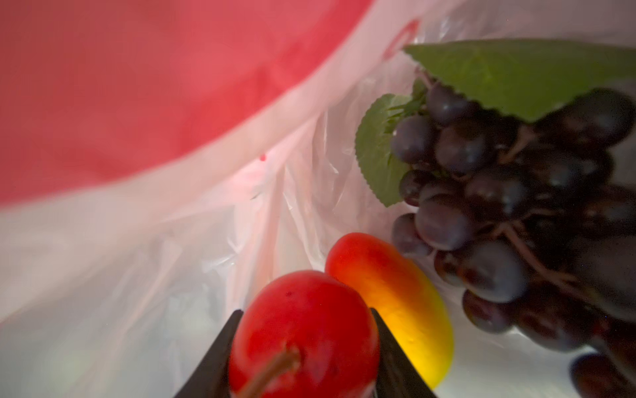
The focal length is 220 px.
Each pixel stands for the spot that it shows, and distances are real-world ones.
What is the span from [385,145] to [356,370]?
94mm

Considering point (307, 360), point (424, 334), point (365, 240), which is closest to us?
point (307, 360)

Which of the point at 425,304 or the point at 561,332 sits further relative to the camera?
the point at 425,304

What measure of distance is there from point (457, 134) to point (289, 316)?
78 millimetres

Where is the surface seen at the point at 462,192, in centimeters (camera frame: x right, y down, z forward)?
(5.5, 0.0, 8.0)

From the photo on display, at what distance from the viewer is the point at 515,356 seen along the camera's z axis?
110mm

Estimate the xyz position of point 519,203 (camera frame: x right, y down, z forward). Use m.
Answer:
(0.065, 0.003, 0.070)

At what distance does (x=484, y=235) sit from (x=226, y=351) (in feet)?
0.301

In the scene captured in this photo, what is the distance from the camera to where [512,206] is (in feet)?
0.229

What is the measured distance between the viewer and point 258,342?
0.200 feet

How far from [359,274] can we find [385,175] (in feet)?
0.173

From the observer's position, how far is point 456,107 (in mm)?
79

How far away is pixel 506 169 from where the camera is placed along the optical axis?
7.2 cm

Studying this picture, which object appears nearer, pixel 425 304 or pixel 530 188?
pixel 530 188

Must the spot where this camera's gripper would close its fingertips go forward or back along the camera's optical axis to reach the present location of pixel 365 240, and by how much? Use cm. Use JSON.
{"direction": "forward", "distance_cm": 4.0}

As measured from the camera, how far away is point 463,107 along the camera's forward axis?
3.07 inches

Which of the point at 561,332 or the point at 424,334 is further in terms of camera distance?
the point at 424,334

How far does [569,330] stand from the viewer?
0.218 feet

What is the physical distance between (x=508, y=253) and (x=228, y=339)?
0.294 ft

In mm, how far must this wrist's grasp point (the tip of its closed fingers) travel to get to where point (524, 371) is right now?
110

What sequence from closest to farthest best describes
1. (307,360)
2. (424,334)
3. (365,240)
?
(307,360), (424,334), (365,240)

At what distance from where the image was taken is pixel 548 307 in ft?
0.235

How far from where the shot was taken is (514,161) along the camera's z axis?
0.076m

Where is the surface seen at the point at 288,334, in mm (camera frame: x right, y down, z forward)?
(-6, 36, 60)

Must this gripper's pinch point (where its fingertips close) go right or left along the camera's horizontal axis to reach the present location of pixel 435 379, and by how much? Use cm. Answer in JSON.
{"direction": "right", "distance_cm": 6.0}

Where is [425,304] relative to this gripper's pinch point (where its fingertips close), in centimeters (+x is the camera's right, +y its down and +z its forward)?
(5.7, 0.0, 1.3)

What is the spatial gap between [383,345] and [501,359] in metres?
0.093
